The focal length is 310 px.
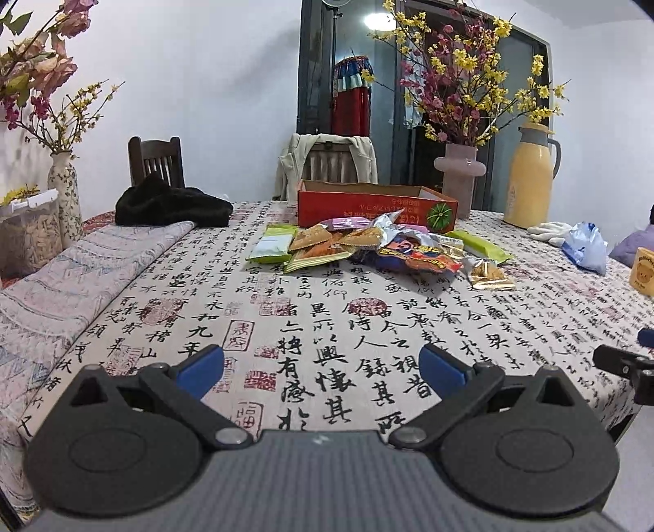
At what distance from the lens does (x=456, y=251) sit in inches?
17.63

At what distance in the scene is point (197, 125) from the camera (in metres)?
1.677

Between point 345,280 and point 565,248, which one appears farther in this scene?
point 565,248

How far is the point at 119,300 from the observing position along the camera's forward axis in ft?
0.939

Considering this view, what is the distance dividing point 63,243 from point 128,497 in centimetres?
61.8

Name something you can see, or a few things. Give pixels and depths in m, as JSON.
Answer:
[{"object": "black garment", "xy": [172, 207], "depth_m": 0.563}, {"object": "beige jacket", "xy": [363, 159], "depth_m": 1.475}, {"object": "folded grey blanket", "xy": [82, 278], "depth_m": 0.314}, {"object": "calligraphy-printed cloth", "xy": [327, 319], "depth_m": 0.282}]

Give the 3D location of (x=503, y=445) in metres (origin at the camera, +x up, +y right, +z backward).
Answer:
(-0.037, 0.038, -0.049)

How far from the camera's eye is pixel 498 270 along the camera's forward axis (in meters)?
0.374

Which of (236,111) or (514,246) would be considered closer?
(514,246)

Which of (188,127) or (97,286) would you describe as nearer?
(97,286)

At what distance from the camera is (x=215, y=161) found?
1826mm

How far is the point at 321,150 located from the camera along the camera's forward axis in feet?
4.936

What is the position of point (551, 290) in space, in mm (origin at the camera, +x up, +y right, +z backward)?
(-27, 327, -348)

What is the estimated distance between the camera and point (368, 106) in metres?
1.514

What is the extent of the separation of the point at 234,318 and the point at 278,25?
224.3 cm

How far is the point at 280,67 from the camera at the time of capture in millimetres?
1754

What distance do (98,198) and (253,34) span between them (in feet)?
5.485

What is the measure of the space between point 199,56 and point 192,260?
157.6 cm
